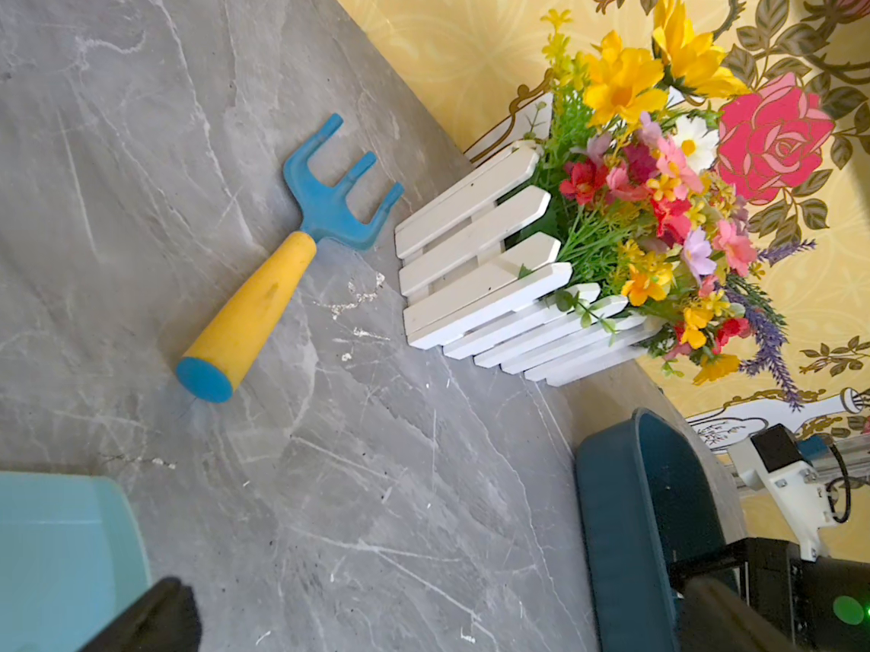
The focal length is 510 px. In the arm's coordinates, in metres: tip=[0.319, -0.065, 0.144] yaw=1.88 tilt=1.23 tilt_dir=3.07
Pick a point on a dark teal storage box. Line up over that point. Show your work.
Dark teal storage box: at (647, 506)
Where the gripper would land: (135, 645)
Error right in the image ~ 0.298 m
Error up in the image ~ 0.091 m
Image right, in the arm's axes = (cos(yaw), sin(yaw)) = (cos(1.88), sin(1.88)) = (-0.304, 0.953)
Image up, in the arm's axes = (-sin(yaw), cos(yaw)) = (-0.953, -0.304)
Move = error right * image right + error up * image up = 0.298 * (-0.304, 0.953) + 0.091 * (-0.953, -0.304) = (-0.177, 0.256) m
Target = tip + move = (0.319, -0.065) + (-0.177, 0.256) = (0.142, 0.191) m
Length of the move = sqrt((-0.177)**2 + 0.256**2) = 0.311 m
Lined up before the move (within 0.02 m)? 0.311 >= 0.02, so no
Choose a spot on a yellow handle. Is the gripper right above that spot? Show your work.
Yellow handle: at (221, 357)
Where the gripper would land: (135, 645)
Error right in the image ~ -0.004 m
Error up in the image ~ 0.096 m
Image right, in the arm's axes = (cos(yaw), sin(yaw)) = (cos(1.88), sin(1.88)) = (-0.304, 0.953)
Image up, in the arm's axes = (-sin(yaw), cos(yaw)) = (-0.953, -0.304)
Move = error right * image right + error up * image up = -0.004 * (-0.304, 0.953) + 0.096 * (-0.953, -0.304) = (-0.090, -0.033) m
Target = tip + move = (0.319, -0.065) + (-0.090, -0.033) = (0.229, -0.098) m
Length of the move = sqrt((-0.090)**2 + (-0.033)**2) = 0.096 m
Lined up (within 0.02 m)? 0.096 >= 0.02, so no
